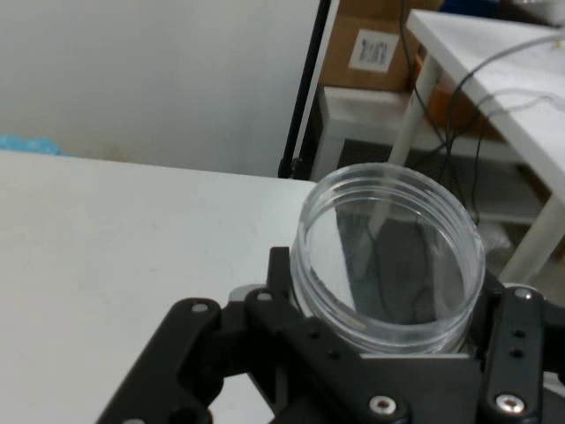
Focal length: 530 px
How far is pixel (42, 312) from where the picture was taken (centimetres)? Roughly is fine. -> 62 cm.
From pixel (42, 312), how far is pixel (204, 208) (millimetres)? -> 270 mm.
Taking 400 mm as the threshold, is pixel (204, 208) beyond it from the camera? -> Yes.
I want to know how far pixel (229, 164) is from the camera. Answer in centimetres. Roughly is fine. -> 133 cm.
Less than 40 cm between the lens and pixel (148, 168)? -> No.
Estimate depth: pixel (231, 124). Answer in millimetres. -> 1256 mm.
